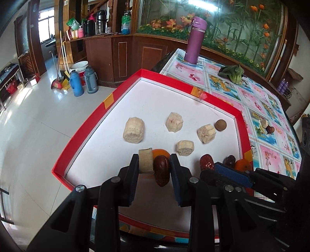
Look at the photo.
Q: Which is further off, the small orange seen at (161, 151) or the dark red date seen at (161, 170)?
A) the small orange B) the dark red date
A: A
Q: Which is further off, pixel (115, 111) or the pale banana chunk seen at (145, 160)?
A) the pale banana chunk seen at (145, 160) B) pixel (115, 111)
A: B
Q: Which is further off, pixel (161, 219) or pixel (216, 60)?
A) pixel (161, 219) B) pixel (216, 60)
A: B
Q: Which is further off, pixel (105, 89) or pixel (199, 186)?
A) pixel (105, 89) B) pixel (199, 186)
A: A
Q: Which is further off, pixel (235, 91) or pixel (112, 47)?
A) pixel (112, 47) B) pixel (235, 91)
A: A
Q: Any idea how far pixel (199, 186) is from the small orange seen at (161, 151)?
A) 0.12 m B) 0.06 m
A: B
